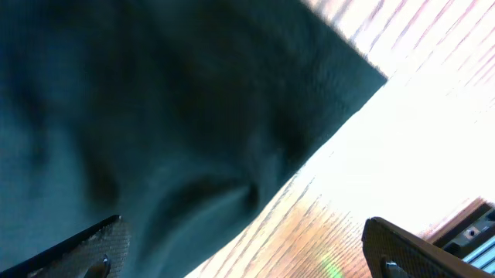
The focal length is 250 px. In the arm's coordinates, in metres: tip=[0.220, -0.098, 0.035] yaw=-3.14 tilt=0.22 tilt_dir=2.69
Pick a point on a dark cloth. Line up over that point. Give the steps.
Dark cloth: at (175, 99)
Going straight down, the gripper lands at: (229, 163)
Offset right in the image ≈ -0.023 m
Offset up in the image ≈ 0.037 m
Image right, in the arm's axes = (cos(yaw), sin(yaw)) = (cos(-3.14), sin(-3.14)) = (-1.000, -0.002)
Image up, in the arm's axes = (-sin(yaw), cos(yaw)) = (0.002, -1.000)
Move = offset right × image right + offset up × image up = -0.023 × (-1.000, -0.002) + 0.037 × (0.002, -1.000) = (0.023, -0.037) m
Goal = tip + move = (0.220, -0.098) + (0.023, -0.037) = (0.243, -0.135) m
Length of the move = √(0.023² + (-0.037)²) = 0.044 m
Lined up before the move (within 0.02 m)? 0.044 ≥ 0.02, so no
